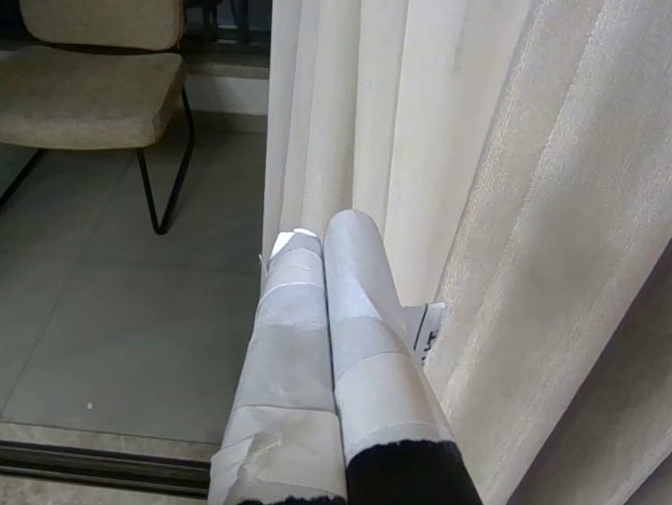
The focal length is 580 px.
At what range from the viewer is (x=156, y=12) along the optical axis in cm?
191.7

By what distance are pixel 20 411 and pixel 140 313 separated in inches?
16.16

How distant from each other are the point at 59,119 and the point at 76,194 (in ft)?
1.31

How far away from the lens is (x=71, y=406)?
1.36 meters

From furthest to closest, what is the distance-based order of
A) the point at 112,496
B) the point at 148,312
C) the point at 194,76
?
the point at 194,76 → the point at 148,312 → the point at 112,496

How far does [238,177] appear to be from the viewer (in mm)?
2082

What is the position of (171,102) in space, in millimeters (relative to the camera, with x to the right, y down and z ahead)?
(-517, -463, 1767)

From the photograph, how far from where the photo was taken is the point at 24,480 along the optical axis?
45.17 inches

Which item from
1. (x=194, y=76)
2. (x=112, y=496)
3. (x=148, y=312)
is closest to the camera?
(x=112, y=496)

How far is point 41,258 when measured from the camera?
1.70 meters

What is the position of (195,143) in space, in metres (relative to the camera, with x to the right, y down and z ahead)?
(-0.550, -0.416, 2.202)

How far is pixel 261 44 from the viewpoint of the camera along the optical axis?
7.596 ft

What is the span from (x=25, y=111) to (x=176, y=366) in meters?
0.87

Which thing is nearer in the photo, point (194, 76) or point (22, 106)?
point (22, 106)

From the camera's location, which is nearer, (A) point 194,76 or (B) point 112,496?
(B) point 112,496

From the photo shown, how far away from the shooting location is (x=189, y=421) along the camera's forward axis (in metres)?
1.37

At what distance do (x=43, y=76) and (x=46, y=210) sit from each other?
43.3 cm

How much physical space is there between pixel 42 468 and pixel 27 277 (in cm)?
69.6

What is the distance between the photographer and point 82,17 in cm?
191.6

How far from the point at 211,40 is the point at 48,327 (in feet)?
4.40

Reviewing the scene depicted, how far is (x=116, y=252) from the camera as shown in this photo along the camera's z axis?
1.76m

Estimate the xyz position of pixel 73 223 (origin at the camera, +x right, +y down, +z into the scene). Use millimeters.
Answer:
(-875, -93, 1828)
